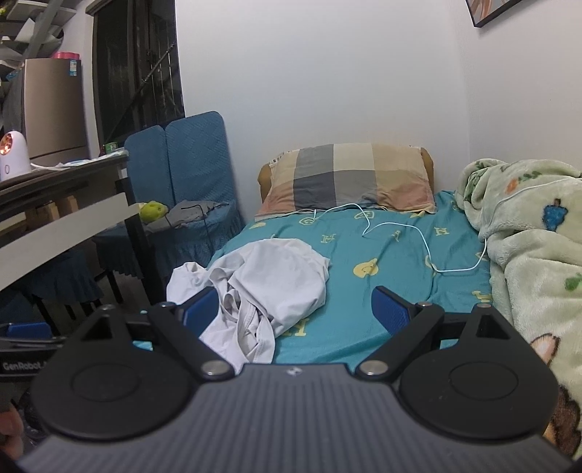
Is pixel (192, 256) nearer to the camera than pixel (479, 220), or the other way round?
pixel (479, 220)
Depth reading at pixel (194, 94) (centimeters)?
138.0
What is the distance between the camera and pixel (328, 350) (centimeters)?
35.5
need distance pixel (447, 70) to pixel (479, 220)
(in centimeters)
97.6
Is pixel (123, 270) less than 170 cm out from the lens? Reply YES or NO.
YES
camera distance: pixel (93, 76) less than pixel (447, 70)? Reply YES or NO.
NO
